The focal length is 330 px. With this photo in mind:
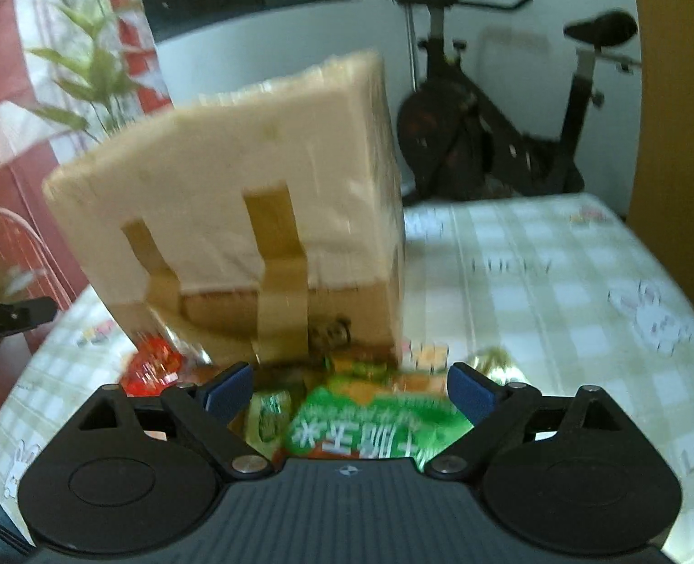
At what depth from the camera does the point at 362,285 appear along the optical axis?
21.1 cm

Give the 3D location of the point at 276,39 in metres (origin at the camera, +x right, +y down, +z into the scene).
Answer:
(-0.270, -0.922, 1.033)

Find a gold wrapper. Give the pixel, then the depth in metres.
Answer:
(493, 360), 0.245 metres

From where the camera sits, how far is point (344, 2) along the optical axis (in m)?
1.090

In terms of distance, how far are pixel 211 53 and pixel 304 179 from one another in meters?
1.154

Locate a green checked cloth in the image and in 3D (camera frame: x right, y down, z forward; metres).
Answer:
(556, 301), at (0.198, 0.018, 0.277)

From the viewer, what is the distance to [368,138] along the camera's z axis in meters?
0.162

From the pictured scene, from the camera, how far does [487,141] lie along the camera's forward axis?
3.656ft

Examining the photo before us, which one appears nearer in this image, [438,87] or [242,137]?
[242,137]

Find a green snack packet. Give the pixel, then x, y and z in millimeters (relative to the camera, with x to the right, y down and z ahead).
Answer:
[374,430], at (13, 69, 146)

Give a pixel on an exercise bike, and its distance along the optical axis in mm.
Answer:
(511,133), 902 mm

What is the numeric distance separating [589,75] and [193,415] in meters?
1.075

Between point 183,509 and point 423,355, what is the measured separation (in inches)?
9.76

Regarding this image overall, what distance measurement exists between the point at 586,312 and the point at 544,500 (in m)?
0.285

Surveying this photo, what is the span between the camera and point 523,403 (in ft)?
0.246

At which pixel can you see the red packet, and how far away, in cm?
(152, 369), 24.0 cm

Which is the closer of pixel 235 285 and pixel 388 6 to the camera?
pixel 235 285

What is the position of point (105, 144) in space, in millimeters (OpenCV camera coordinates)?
(-155, -88, 164)

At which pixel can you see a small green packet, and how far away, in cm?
[270,415], 23.3 cm

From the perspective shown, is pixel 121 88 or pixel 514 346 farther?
pixel 121 88

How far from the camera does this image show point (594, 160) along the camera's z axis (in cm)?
93.0

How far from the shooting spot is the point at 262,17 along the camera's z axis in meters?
0.962

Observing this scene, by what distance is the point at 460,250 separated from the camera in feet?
1.221
